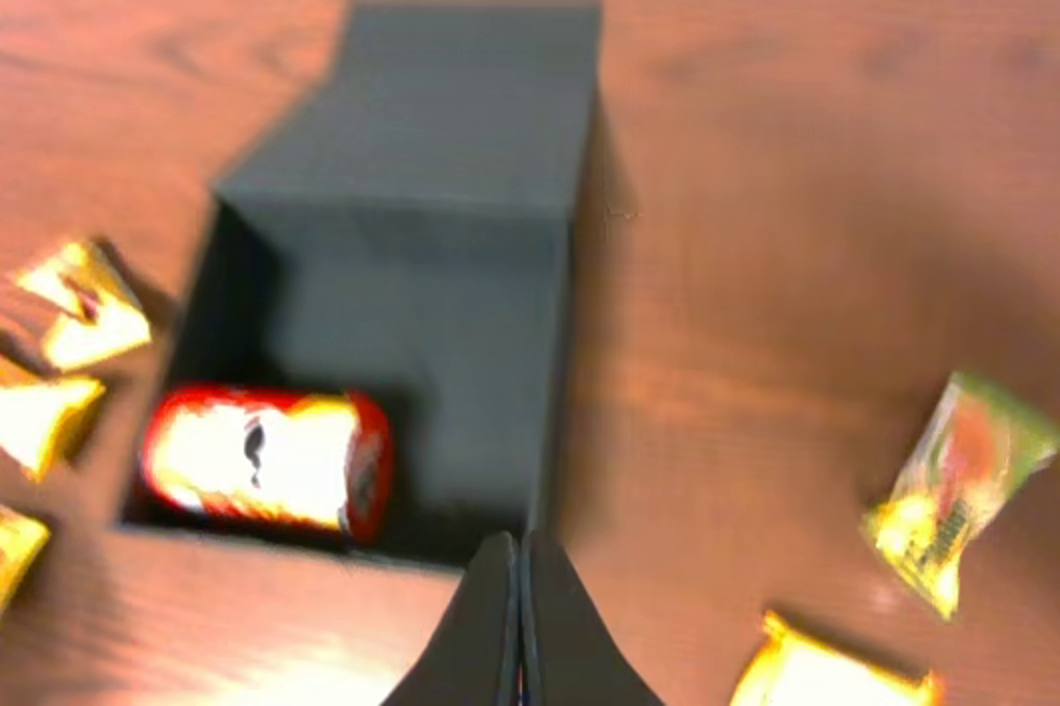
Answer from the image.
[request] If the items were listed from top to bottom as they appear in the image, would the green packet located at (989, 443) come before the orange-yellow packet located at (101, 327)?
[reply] no
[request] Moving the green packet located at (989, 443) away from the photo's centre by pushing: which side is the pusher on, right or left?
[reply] left
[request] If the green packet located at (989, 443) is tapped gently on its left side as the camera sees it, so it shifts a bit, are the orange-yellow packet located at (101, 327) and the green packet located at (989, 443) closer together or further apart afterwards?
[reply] further apart
